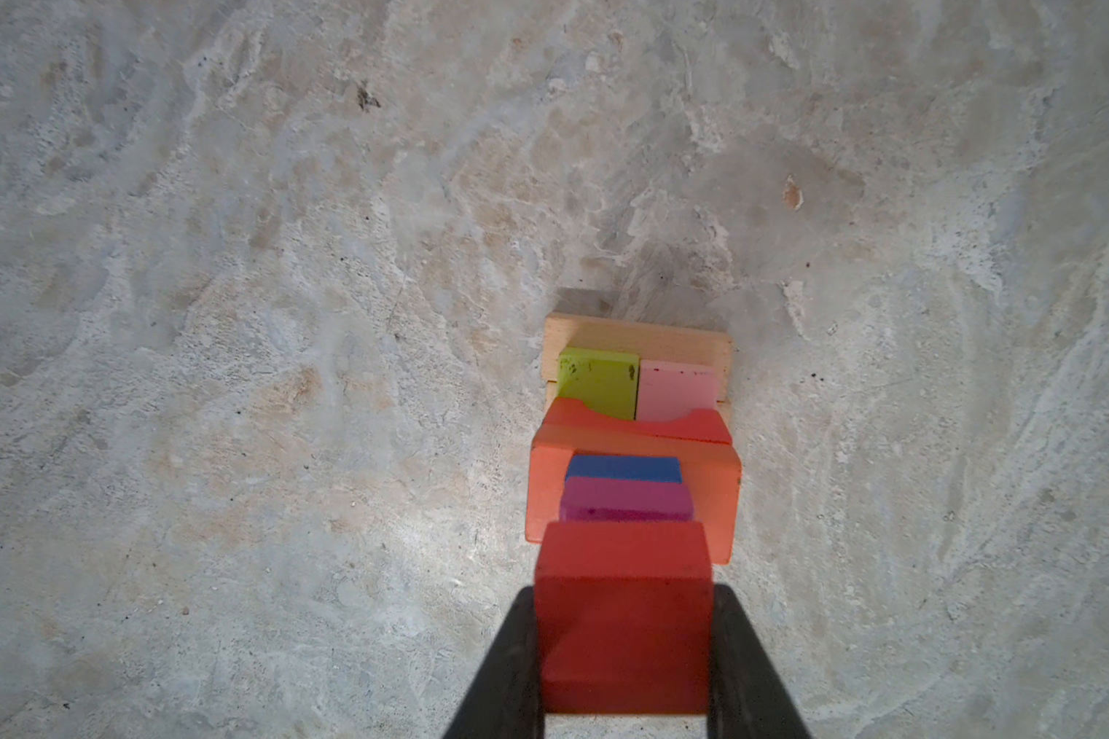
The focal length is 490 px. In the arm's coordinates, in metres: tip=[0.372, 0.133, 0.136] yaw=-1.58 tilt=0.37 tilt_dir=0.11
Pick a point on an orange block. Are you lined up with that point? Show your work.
Orange block: at (708, 460)
Going straight down, the gripper lands at: (621, 618)
Offset right in the image ≈ 0.022 m
Offset up in the image ≈ 0.013 m
Image right, in the arm's axes = (cos(yaw), sin(yaw)) = (cos(-1.58), sin(-1.58)) = (-0.009, -1.000)
Image up, in the arm's axes = (-sin(yaw), cos(yaw)) = (1.000, -0.009)
Move = offset right × image right + offset up × image up = 0.022 × (-0.009, -1.000) + 0.013 × (1.000, -0.009) = (0.013, -0.022) m
New position = tip + move = (0.372, 0.133) + (0.013, -0.022) = (0.385, 0.111) m
Length of the move = √(0.013² + (-0.022)²) = 0.026 m
Lined up (within 0.02 m)? 0.026 ≥ 0.02, so no
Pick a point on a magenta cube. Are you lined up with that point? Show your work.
Magenta cube: at (597, 497)
Going straight down, the gripper lands at: (621, 618)
Offset right in the image ≈ -0.007 m
Offset up in the image ≈ 0.014 m
Image right, in the arm's axes = (cos(yaw), sin(yaw)) = (cos(-1.58), sin(-1.58)) = (-0.009, -1.000)
Image up, in the arm's axes = (-sin(yaw), cos(yaw)) = (1.000, -0.009)
Move = offset right × image right + offset up × image up = -0.007 × (-0.009, -1.000) + 0.014 × (1.000, -0.009) = (0.014, 0.007) m
New position = tip + move = (0.372, 0.133) + (0.014, 0.007) = (0.386, 0.140) m
Length of the move = √(0.014² + 0.007²) = 0.016 m
Lined up (within 0.02 m)? 0.016 < 0.02, so yes
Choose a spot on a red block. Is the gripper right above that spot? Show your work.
Red block: at (621, 576)
Going straight down, the gripper lands at: (621, 618)
Offset right in the image ≈ 0.000 m
Offset up in the image ≈ 0.014 m
Image right, in the arm's axes = (cos(yaw), sin(yaw)) = (cos(-1.58), sin(-1.58)) = (-0.009, -1.000)
Image up, in the arm's axes = (-sin(yaw), cos(yaw)) = (1.000, -0.009)
Move = offset right × image right + offset up × image up = 0.000 × (-0.009, -1.000) + 0.014 × (1.000, -0.009) = (0.014, 0.000) m
New position = tip + move = (0.372, 0.133) + (0.014, 0.000) = (0.386, 0.133) m
Length of the move = √(0.014² + 0.000²) = 0.014 m
Lined up (within 0.02 m)? 0.014 < 0.02, so yes
